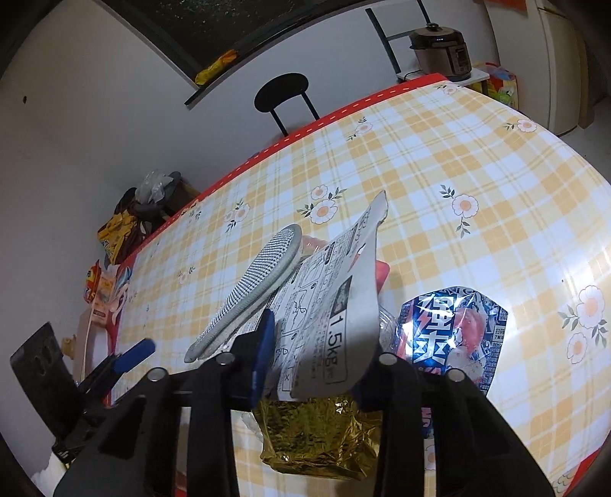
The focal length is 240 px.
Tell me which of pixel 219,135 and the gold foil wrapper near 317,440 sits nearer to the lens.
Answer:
Of the two, pixel 219,135 and the gold foil wrapper near 317,440, the one nearest the camera is the gold foil wrapper near 317,440.
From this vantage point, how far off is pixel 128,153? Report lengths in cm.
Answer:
The distance between the camera and pixel 128,153 comes out to 99.2 centimeters.
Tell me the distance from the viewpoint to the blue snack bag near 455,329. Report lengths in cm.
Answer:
The distance between the camera and the blue snack bag near 455,329 comes out to 14.0 centimeters.
